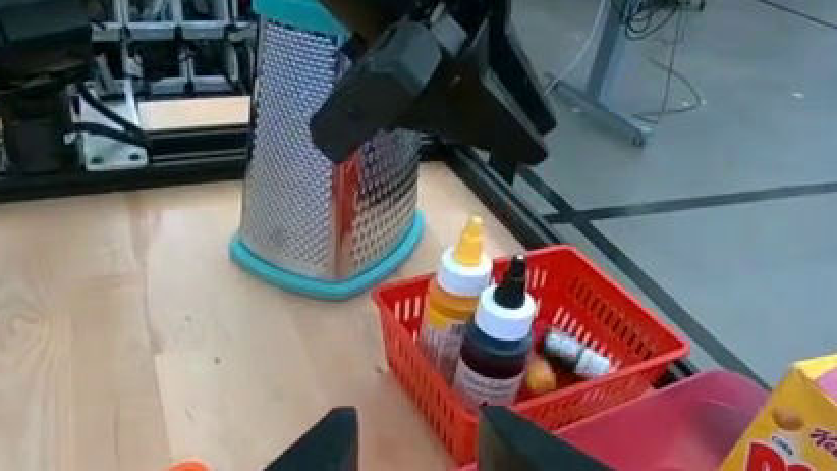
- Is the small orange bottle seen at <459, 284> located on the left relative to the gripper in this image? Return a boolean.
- False
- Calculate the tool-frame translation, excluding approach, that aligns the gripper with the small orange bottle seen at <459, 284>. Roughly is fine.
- Right: 0.04m, then down: 0.05m.
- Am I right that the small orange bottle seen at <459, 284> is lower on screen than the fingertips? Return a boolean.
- False.
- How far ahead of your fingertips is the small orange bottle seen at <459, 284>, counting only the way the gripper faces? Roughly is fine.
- Approx. 0.23m.
